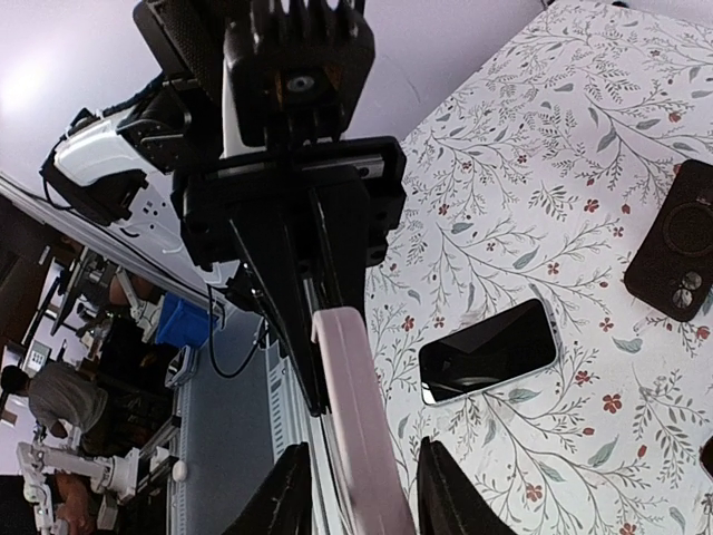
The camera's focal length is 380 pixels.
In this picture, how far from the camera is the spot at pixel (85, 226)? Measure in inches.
26.6 inches
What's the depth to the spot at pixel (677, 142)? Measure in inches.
11.0 inches
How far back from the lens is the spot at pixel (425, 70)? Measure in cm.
66.1 centimeters
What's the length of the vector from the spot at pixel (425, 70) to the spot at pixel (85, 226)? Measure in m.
0.777 meters
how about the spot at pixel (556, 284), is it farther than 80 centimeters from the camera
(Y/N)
N
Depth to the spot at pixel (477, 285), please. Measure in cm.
40.2 centimeters
